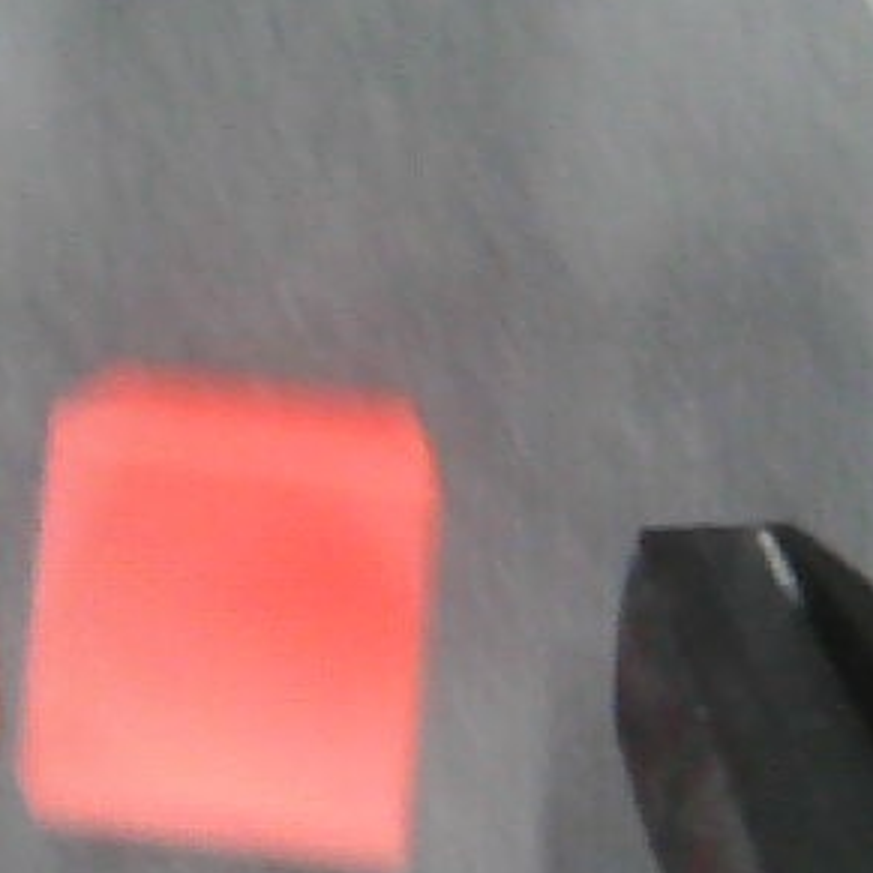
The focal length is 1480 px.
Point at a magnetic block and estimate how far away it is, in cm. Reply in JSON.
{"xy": [241, 529], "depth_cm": 13.4}
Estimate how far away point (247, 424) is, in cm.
13.8
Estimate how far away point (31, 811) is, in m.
0.170
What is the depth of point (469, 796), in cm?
16.8
